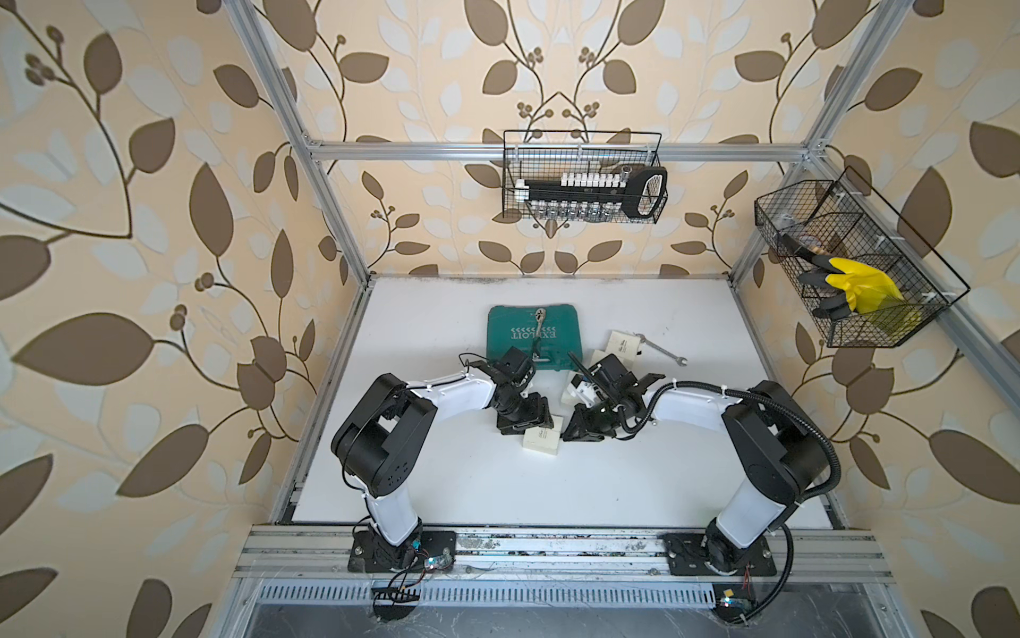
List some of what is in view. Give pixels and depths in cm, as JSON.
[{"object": "aluminium front rail", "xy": [266, 555], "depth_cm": 75.9}, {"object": "silver wrench on case", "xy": [540, 315], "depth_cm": 104.8}]
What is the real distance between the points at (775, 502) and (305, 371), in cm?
98.9
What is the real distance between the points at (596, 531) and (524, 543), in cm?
14.7
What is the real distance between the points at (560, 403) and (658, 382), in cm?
30.9
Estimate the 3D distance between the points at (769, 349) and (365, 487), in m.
1.10
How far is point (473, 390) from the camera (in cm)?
61.8
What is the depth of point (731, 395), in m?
0.53
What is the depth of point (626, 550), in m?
0.76
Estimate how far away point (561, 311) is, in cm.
108.3
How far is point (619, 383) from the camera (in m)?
0.75
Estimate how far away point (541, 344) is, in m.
0.99
